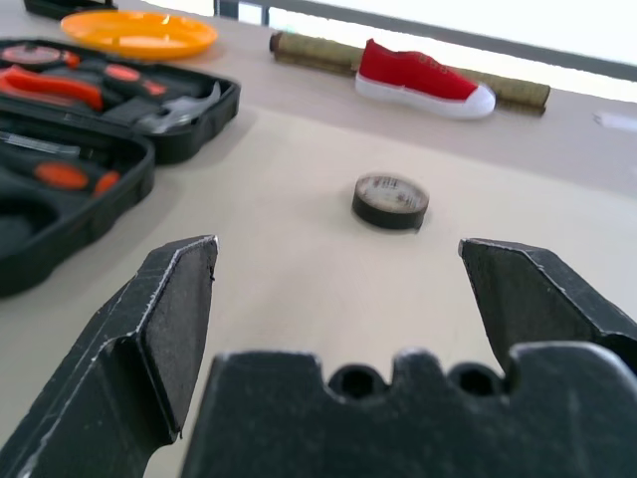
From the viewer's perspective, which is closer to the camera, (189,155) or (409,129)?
(189,155)

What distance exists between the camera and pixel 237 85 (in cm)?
37.1

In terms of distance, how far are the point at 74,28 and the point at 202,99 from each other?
0.303m

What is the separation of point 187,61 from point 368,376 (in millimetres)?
549

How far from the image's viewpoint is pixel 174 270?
2.87 inches

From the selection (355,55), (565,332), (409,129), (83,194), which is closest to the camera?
(565,332)

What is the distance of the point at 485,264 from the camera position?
0.093 metres

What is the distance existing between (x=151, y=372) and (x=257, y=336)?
0.129 m

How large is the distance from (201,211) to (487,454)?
9.49 inches

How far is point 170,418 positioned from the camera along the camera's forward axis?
66mm

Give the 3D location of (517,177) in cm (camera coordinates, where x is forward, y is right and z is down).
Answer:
(36.6, 18.6, -5.2)

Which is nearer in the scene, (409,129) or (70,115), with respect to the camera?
(70,115)

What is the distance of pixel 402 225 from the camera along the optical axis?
272mm

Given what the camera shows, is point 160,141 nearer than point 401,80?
Yes

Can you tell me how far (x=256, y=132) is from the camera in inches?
14.48

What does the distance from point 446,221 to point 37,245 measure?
251 mm

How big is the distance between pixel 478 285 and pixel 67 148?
0.908 ft

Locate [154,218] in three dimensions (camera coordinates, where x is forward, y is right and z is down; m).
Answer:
(0.246, -0.101, -0.009)

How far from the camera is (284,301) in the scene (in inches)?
8.15

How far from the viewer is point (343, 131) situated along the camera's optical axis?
1.305 ft

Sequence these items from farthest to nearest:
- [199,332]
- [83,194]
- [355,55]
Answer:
[355,55], [83,194], [199,332]

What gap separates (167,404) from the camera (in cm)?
6.5

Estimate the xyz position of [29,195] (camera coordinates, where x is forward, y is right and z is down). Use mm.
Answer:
(212, -156, -20)
